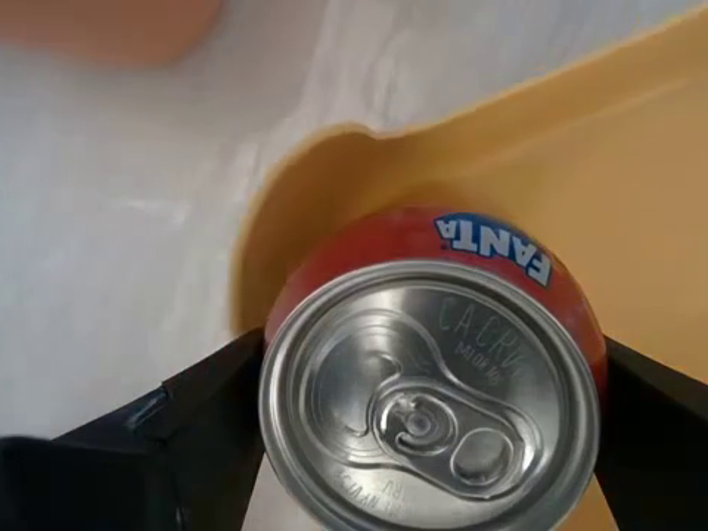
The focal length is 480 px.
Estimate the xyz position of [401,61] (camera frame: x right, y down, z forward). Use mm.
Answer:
(22, -92, 216)

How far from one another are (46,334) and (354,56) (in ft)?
0.695

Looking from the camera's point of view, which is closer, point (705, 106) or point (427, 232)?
point (427, 232)

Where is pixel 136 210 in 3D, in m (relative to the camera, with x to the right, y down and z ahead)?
(-0.108, -0.027, 0.237)

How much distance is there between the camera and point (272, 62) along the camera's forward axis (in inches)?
8.70

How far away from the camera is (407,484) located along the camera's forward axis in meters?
0.079

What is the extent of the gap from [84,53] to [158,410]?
224mm

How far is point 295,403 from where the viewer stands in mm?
80

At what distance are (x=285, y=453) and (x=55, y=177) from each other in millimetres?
223

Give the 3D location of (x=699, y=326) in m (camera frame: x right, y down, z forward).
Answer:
(0.161, 0.028, 0.217)

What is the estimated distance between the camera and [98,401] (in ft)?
0.839

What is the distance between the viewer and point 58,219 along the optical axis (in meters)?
0.242

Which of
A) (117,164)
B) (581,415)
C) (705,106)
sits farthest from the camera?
(117,164)

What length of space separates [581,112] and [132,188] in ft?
0.698

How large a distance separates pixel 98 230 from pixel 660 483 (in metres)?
0.249

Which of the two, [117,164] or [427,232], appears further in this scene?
[117,164]

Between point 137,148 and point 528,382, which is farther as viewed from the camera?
point 137,148

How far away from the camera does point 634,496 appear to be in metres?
0.077

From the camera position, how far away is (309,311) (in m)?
0.078

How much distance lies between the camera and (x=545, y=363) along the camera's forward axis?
0.242 feet

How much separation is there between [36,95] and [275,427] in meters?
0.235

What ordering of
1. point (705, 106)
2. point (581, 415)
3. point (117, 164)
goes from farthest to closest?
point (117, 164)
point (705, 106)
point (581, 415)

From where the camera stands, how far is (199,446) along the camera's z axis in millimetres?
70
